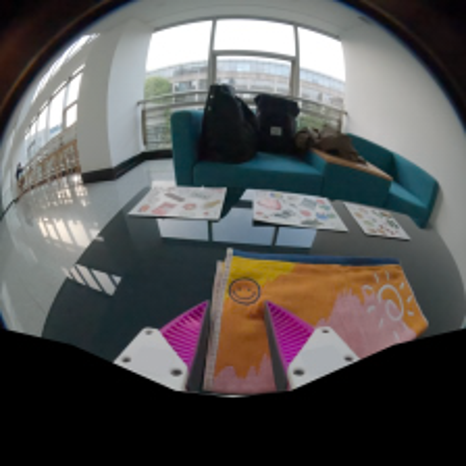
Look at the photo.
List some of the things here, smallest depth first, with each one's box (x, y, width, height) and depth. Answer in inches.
white sticker sheet: [345, 202, 65, 37]; 14.9 in
white sticker sheet: [254, 189, 93, 42]; 15.6 in
white sticker sheet: [129, 187, 98, 34]; 15.9 in
black backpack: [200, 85, 58, 79]; 27.6 in
teal sofa: [171, 110, 266, 117]; 29.7 in
black backpack: [254, 94, 46, 60]; 37.7 in

